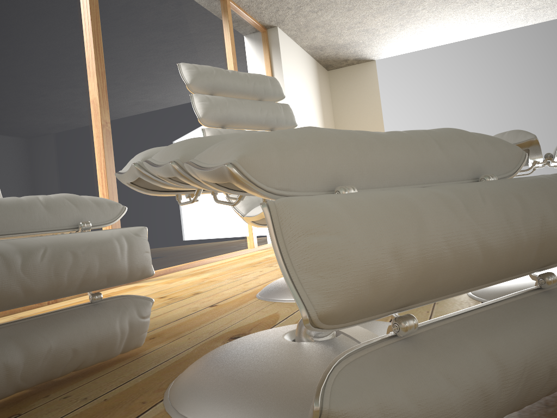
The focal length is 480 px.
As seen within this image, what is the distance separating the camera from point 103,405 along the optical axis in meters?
0.82

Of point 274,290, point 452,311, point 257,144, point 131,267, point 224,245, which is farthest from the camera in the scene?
point 224,245

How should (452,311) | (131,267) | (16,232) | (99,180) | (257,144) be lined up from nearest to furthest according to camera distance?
(257,144) < (16,232) < (131,267) < (452,311) < (99,180)

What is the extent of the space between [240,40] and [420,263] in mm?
4705

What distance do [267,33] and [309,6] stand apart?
2.16ft

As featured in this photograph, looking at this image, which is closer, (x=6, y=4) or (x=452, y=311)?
(x=452, y=311)

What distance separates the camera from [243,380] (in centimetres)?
73

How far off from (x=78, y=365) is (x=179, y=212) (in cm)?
250

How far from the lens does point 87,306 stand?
1042 millimetres

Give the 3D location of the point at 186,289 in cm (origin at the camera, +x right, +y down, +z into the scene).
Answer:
(-43, 45, 227)

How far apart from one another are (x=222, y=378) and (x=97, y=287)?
1.35ft

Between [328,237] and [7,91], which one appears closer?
[328,237]

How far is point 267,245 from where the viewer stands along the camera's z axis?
477 cm

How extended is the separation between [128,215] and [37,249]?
82.1 inches

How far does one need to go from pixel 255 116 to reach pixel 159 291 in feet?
3.14

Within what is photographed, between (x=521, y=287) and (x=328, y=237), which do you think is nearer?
(x=328, y=237)

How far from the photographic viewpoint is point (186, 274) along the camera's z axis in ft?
9.95

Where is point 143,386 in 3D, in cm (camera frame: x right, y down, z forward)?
(-25, 36, 90)

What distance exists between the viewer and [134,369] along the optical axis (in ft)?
3.35

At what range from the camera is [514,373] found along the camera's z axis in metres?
0.52

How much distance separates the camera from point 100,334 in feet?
3.29

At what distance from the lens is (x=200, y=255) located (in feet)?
11.9

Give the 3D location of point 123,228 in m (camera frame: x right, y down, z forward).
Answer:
(-0.36, 0.08, 1.11)
